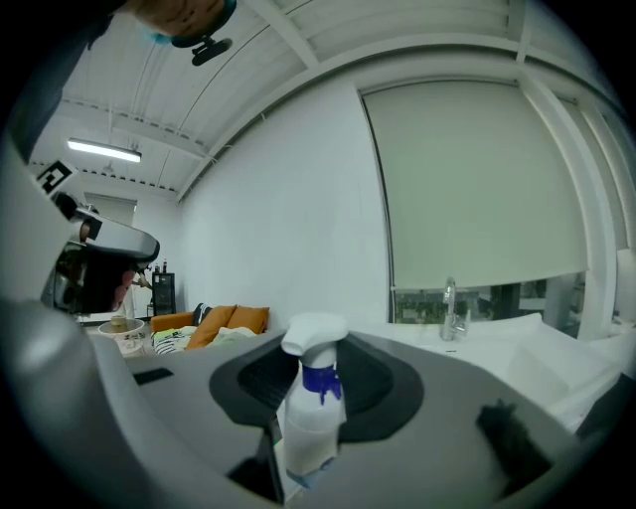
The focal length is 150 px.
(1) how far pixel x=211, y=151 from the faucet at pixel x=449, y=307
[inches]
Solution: around 108 in
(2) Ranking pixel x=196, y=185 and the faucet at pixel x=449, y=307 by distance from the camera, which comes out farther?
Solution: pixel x=196, y=185
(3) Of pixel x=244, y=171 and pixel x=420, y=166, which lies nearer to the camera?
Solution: pixel x=420, y=166
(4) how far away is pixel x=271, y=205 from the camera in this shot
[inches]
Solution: around 40 in
